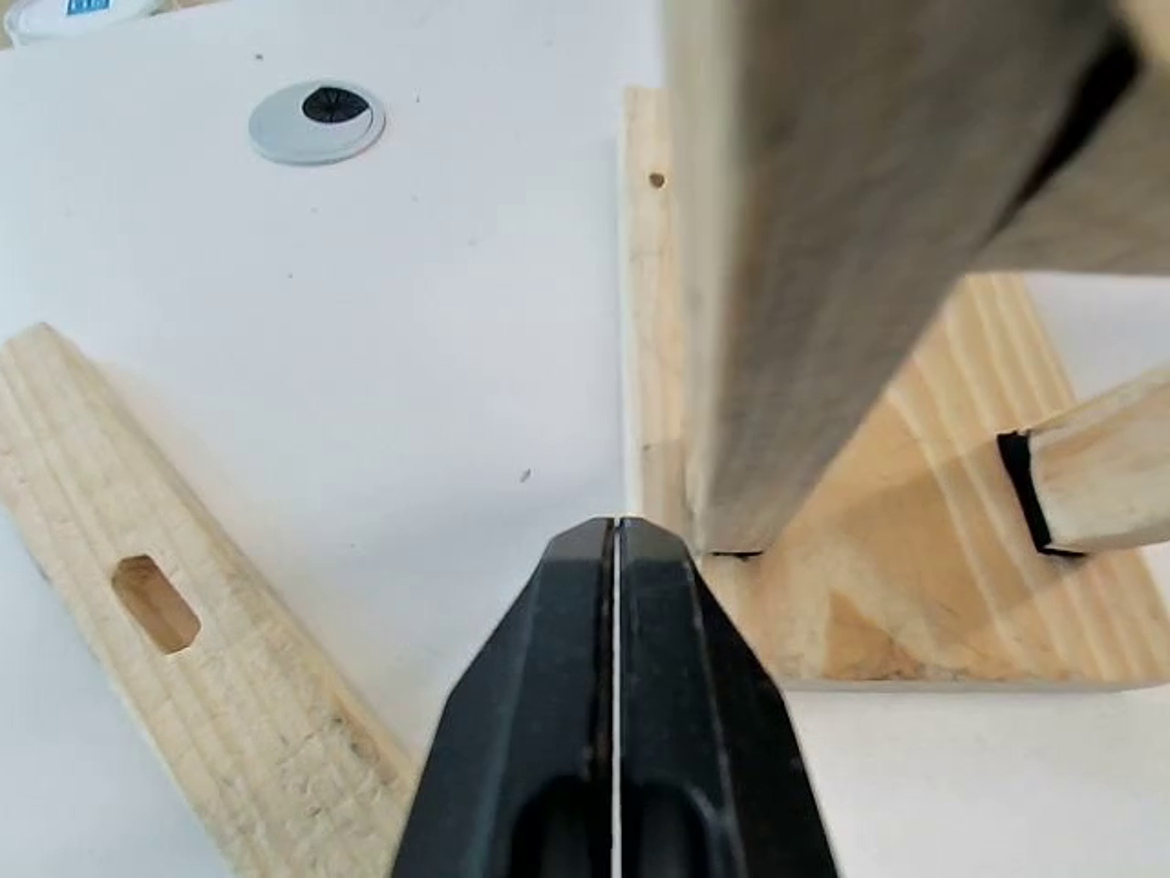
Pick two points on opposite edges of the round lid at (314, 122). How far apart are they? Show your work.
Physical span ≈ 6.6 cm
Edge pixels: (249, 122), (384, 122)
Span in pixels = 384 - 249 = 135 px
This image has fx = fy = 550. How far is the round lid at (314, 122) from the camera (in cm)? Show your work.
Distance from the camera = focal length · physical span / span in pixels = 550 · 6.6 / 135 = 26.9 cm
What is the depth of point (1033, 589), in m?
0.142
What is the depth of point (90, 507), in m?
0.163
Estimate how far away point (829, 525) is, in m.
0.142
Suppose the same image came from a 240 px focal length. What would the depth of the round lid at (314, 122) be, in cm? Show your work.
Distance from the camera = focal length · physical span / span in pixels = 240 · 6.6 / 135 = 11.7 cm
